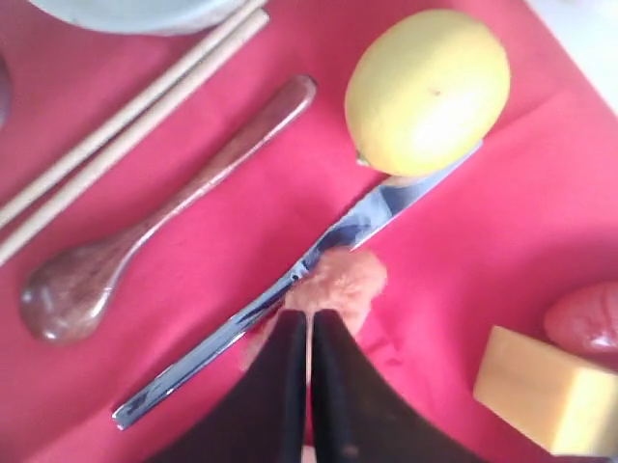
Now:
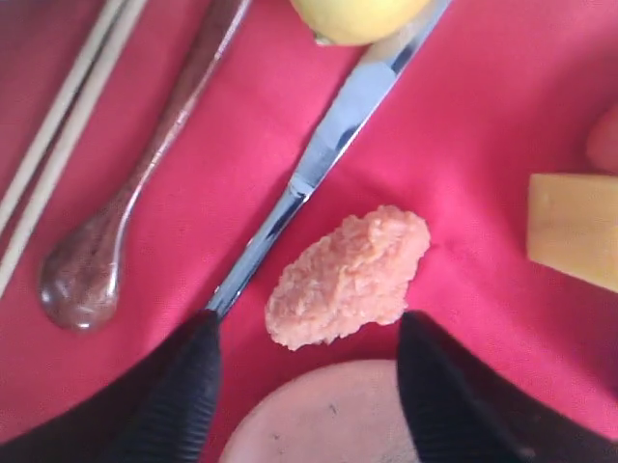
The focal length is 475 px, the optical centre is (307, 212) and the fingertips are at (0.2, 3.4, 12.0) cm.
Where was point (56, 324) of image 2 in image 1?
[27, 326]
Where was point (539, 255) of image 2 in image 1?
[483, 396]
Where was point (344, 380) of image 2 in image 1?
out of view
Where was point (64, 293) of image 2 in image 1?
[49, 302]
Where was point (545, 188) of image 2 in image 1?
[503, 339]
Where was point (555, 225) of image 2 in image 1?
[503, 374]
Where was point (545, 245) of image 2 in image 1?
[490, 389]
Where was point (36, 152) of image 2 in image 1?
[67, 165]
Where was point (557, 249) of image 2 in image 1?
[500, 396]
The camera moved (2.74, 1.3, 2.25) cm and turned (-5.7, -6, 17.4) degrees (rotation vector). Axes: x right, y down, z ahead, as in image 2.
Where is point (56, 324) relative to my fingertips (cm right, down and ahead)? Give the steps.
Match in image 1: (27, 326)
Lens distortion: small
Without the rotation = (27, 326) rotated by (5.7, 6, -17.4) degrees = (131, 338)
Parallax in x = 131 - 56 = 75 px
Pixels from centre = 131 - 307 = -176 px
Depth = (focal length * move right - pixels from centre * move ahead) / parallax = (475 * 2.74 - (-176) * 2.25) / 75 = (1301.5 - (-396)) / 75 = 1697.5 / 75 = 22.6 cm
Right of the camera: about -11.7 cm
Down from the camera: about 5.3 cm
Offset = (right, down, depth) - fingertips = (-11.7, 5.3, 22.6) - (0.2, 3.4, 12.0) = (-11.9, 1.9, 10.6) cm
Would closing now pinch that exact spot? no
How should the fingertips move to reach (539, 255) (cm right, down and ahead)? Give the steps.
Match in image 1: (483, 396)
Lens distortion: small
Without the rotation = (483, 396) rotated by (5.7, 6, -17.4) degrees = (578, 283)
Parallax in x = 578 - 539 = 39 px
Pixels from centre = 578 - 307 = 271 px
Depth = (focal length * move right - pixels from centre * move ahead) / parallax = (475 * 2.74 - 271 * 2.25) / 39 = (1301.5 - 609.75) / 39 = 691.75 / 39 = 17.7 cm
Right of the camera = (x - centre x) * depth / focal length = (539 - 307) * 17.7 / 475 = 8.6 cm
Down from the camera = (y - centre y) * depth / focal length = (255 - 212) * 17.7 / 475 = 1.6 cm
Offset = (right, down, depth) - fingertips = (8.6, 1.6, 17.7) - (0.2, 3.4, 12.0) = (8.4, -1.8, 5.7) cm
Would closing now pinch that exact spot? no
